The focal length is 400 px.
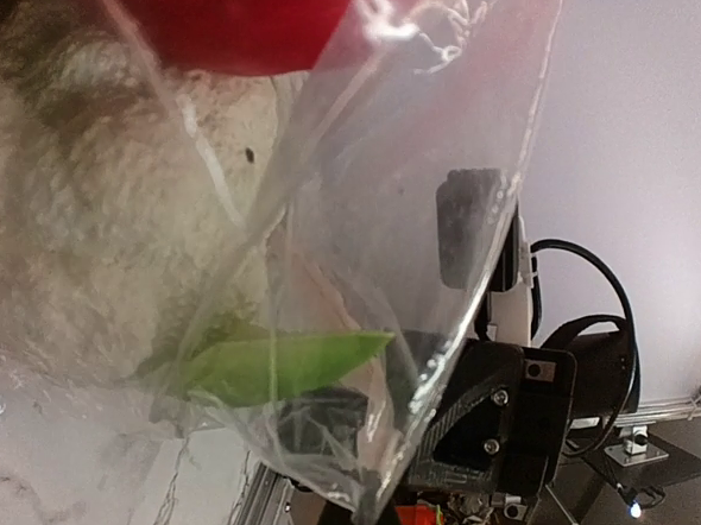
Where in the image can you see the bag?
(360, 222)

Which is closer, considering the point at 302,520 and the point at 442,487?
the point at 442,487

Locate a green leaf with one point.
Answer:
(283, 362)

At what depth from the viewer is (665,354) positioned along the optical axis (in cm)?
55.0

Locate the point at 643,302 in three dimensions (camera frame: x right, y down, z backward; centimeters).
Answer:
(46.8, 5.9, -52.2)

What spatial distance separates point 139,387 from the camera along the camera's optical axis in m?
0.128

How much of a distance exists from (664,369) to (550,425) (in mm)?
648

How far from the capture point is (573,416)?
207 mm

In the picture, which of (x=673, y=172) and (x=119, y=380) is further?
(x=673, y=172)

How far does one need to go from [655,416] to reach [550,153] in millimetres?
564

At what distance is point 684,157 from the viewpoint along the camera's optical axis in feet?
1.380

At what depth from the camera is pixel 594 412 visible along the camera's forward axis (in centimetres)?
19.9

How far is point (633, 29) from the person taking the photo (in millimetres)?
372

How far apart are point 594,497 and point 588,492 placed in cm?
12.3

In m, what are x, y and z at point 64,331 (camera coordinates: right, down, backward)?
(-0.090, 0.021, -0.104)

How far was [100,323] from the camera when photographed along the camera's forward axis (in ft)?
0.359

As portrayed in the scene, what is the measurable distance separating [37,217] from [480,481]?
180mm

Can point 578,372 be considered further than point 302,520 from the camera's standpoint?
No

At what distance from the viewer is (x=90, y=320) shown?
0.350 feet
